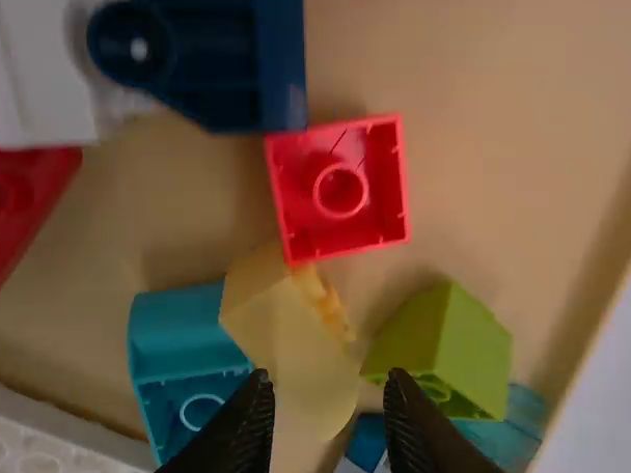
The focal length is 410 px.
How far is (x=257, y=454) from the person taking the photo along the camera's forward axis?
0.087 m

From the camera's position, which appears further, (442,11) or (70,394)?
(70,394)

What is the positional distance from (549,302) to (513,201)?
0.135 feet

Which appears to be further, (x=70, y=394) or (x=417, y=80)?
(x=70, y=394)

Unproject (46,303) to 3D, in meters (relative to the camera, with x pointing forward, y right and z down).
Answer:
(0.120, -0.080, 0.020)

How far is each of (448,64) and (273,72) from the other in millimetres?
58

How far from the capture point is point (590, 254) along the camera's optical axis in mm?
135

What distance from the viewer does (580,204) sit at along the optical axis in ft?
0.423

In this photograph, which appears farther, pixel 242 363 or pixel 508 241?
pixel 508 241

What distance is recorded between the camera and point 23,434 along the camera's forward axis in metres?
0.123

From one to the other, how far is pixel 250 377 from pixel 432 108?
0.283 feet

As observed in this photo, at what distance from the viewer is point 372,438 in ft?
0.466

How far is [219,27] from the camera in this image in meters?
0.077

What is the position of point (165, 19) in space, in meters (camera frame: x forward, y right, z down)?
(0.074, -0.027, -0.039)

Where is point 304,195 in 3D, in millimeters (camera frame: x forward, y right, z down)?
(102, -3, -10)

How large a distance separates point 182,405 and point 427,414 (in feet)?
0.246

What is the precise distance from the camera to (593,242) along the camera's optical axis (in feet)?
0.437

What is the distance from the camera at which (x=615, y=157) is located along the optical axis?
125mm

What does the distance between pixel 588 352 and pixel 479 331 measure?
0.163 feet

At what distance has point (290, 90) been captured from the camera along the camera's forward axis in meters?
0.081

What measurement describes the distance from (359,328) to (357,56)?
0.272 ft
